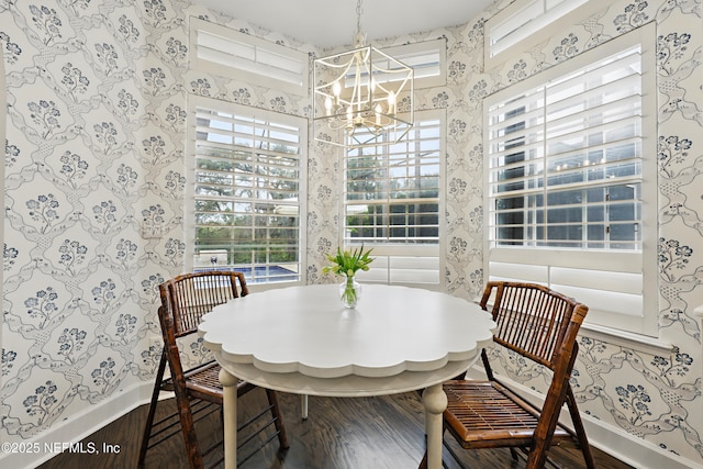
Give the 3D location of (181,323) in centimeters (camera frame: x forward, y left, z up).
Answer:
(174, 89, -47)

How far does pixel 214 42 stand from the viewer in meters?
2.72

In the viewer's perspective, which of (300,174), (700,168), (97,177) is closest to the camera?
(700,168)

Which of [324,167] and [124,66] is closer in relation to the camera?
[124,66]

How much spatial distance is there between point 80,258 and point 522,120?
295 centimetres

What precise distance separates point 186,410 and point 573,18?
296 cm

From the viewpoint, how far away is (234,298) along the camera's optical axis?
79.7 inches

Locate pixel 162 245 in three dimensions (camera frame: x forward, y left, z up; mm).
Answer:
(2479, 1418, -82)

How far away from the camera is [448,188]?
2.85 meters

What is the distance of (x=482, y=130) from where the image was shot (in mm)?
2625

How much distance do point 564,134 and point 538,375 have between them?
1.56 m

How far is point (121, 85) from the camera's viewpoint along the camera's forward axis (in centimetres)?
221

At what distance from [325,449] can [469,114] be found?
8.55ft

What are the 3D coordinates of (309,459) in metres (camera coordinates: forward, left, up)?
(1.76, 0.22, -1.19)

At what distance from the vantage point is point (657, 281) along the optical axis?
5.46ft

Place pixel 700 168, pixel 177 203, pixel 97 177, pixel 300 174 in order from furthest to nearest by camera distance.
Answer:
1. pixel 300 174
2. pixel 177 203
3. pixel 97 177
4. pixel 700 168

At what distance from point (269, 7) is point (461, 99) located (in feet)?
5.67

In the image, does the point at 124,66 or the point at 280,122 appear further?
the point at 280,122

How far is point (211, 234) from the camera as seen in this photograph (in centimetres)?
269

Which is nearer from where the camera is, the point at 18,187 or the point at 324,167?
the point at 18,187

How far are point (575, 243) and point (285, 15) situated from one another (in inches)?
109

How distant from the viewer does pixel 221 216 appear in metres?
2.73

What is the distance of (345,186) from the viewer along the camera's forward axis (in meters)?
3.20
